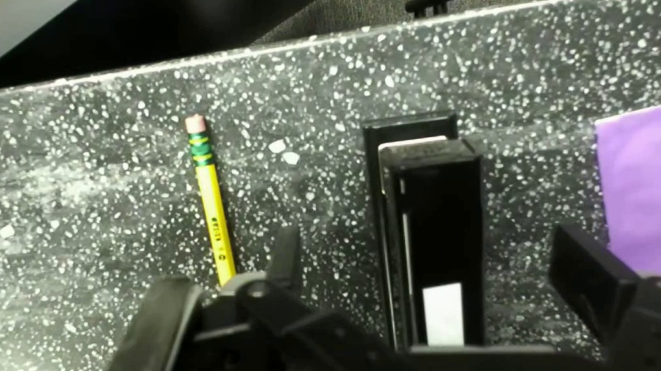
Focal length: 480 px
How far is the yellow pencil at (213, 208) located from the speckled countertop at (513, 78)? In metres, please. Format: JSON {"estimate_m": 0.130}
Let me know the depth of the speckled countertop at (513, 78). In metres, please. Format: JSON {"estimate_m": 0.184}
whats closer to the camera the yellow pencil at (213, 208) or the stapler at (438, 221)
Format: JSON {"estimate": "stapler"}
